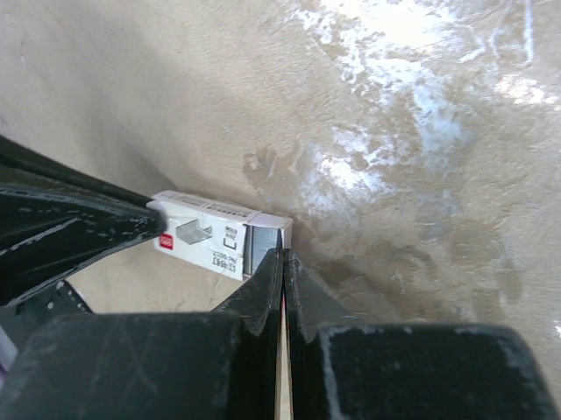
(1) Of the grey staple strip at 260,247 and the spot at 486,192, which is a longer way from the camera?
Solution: The grey staple strip at 260,247
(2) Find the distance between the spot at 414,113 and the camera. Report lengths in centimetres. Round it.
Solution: Around 13 centimeters
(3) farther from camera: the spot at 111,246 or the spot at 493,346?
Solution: The spot at 111,246
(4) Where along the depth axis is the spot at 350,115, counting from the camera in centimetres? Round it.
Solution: Around 14 centimeters
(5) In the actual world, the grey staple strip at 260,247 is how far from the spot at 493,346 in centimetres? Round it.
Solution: Around 12 centimeters
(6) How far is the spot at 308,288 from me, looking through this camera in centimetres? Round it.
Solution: Around 10 centimeters
